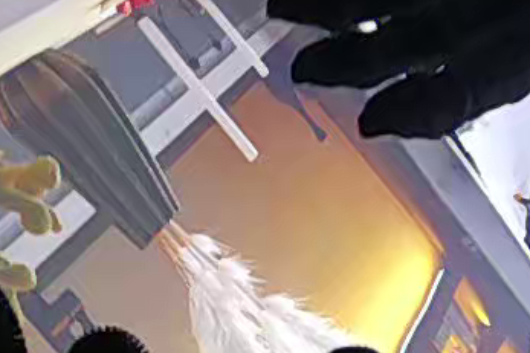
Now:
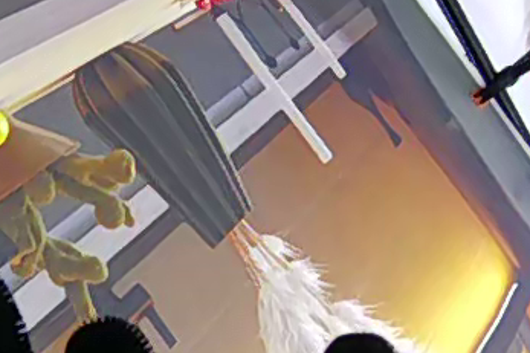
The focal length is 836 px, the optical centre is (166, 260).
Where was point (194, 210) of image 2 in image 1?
[122, 213]
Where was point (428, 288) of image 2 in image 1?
[357, 278]
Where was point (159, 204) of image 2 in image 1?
[86, 208]
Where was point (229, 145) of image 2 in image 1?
[155, 148]
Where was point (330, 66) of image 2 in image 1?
[253, 65]
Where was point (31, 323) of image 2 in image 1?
out of view
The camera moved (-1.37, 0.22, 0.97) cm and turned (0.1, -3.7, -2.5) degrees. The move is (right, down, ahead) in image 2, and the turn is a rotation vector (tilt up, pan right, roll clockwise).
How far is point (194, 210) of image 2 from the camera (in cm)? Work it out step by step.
Same point in image 1: (122, 213)
Lens distortion: small
With the camera's turn undone = (122, 213) rotated by (-0.1, 3.7, 2.5) degrees = (178, 214)
Parallax in x = 178 - 194 = -16 px
Pixels from centre = 178 - 166 = 12 px
Depth = (focal length * move right - pixels from centre * move ahead) / parallax = (836 * (-1.37) - 12 * 0.97) / (-16) = (-1145.32 - 11.64) / (-16) = -1156.96 / (-16) = 72.3 cm
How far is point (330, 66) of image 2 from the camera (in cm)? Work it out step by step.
Same point in image 1: (253, 65)
Lens distortion: small
With the camera's turn undone = (253, 65) rotated by (-0.1, 3.7, 2.5) degrees = (316, 70)
Parallax in x = 316 - 330 = -14 px
Pixels from centre = 316 - 166 = 150 px
Depth = (focal length * move right - pixels from centre * move ahead) / parallax = (836 * (-1.37) - 150 * 0.97) / (-14) = (-1145.32 - 145.5) / (-14) = -1290.82 / (-14) = 92.2 cm
